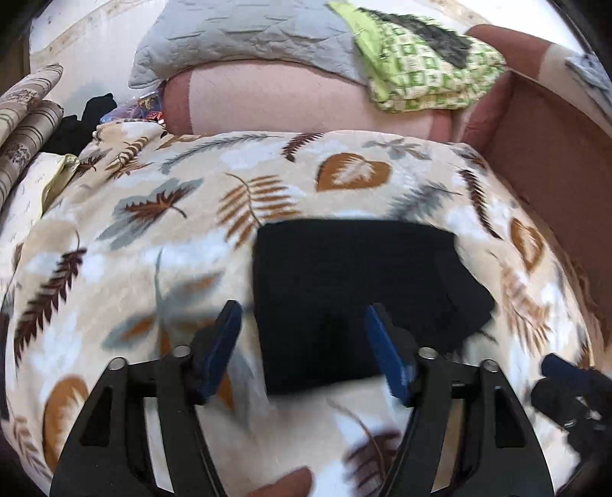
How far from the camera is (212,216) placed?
26.6cm

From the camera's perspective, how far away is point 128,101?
16.02 inches

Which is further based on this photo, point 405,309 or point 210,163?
point 210,163

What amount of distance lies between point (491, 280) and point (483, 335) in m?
0.069

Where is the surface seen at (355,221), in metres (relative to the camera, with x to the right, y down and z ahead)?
(0.048, -0.027, 0.213)

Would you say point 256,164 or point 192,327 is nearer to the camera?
point 192,327

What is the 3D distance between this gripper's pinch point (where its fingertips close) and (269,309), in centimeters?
4.0

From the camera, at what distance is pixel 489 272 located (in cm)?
21.4

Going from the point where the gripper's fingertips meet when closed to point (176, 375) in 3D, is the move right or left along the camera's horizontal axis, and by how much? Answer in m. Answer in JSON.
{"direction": "left", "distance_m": 0.041}

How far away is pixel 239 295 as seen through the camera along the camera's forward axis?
8.01 inches

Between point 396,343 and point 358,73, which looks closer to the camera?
point 396,343

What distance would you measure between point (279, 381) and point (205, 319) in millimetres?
83

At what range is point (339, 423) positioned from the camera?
0.457ft

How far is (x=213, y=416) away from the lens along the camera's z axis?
0.131 m

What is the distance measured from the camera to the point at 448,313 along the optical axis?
0.163 m

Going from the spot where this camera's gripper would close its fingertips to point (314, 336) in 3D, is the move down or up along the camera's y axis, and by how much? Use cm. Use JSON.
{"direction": "down", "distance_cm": 2.4}

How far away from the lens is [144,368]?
6.5 cm

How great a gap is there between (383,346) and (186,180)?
0.341 meters

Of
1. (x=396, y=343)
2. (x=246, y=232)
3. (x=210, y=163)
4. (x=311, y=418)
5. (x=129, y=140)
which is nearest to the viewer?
(x=396, y=343)

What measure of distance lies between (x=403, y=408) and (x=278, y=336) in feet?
0.396

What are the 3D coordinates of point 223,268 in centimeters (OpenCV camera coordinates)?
(-7.8, 1.8, 22.1)

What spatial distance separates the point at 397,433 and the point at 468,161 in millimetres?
617

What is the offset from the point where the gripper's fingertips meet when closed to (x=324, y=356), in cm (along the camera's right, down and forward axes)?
(1.5, 3.8, 1.9)

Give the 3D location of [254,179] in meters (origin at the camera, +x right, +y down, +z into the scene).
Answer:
(-0.072, -0.103, 0.328)

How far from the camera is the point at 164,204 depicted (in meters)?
0.274

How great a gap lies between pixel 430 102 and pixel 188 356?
64.7 cm

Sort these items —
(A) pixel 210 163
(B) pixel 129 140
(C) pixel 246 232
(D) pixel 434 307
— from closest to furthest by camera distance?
(D) pixel 434 307
(C) pixel 246 232
(A) pixel 210 163
(B) pixel 129 140
